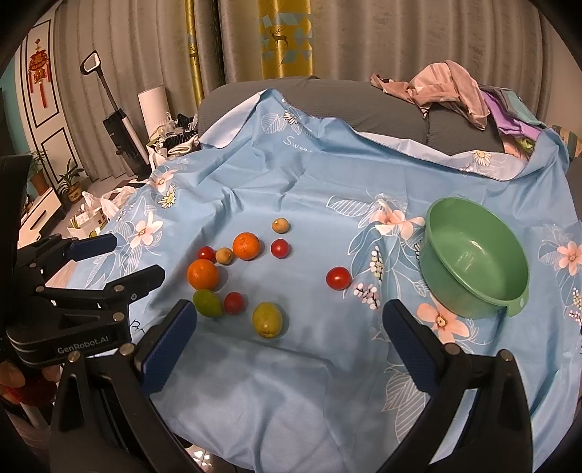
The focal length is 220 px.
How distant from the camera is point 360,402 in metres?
0.172

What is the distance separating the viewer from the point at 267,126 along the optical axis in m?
0.594

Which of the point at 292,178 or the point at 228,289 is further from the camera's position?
the point at 292,178

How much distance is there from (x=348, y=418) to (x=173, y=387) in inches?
7.85

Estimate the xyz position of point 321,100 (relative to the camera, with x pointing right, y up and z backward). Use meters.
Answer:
(0.085, 0.397, -0.551)

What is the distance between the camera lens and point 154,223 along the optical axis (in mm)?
408

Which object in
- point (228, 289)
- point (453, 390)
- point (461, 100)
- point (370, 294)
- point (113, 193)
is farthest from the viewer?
point (113, 193)

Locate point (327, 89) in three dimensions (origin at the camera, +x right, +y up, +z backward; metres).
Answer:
(0.105, 0.446, -0.557)

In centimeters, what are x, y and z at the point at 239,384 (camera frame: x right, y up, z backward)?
(-5.8, -16.0, -20.2)

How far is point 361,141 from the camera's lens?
55.5cm

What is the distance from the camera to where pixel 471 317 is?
21.9 centimetres

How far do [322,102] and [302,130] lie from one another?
107 mm

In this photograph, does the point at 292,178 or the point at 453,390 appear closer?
the point at 453,390

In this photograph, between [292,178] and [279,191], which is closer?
[279,191]

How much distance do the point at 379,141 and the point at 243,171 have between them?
373 mm

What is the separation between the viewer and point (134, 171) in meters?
1.220

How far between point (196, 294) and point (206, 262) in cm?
4.9

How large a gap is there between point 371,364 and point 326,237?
219 mm

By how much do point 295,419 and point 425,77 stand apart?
0.812m

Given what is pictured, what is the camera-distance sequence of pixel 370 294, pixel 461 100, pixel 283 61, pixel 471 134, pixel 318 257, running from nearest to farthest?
pixel 370 294 → pixel 318 257 → pixel 461 100 → pixel 471 134 → pixel 283 61

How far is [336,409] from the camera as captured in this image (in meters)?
0.170

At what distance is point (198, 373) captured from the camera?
0.684 feet

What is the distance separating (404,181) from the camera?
47.0 centimetres
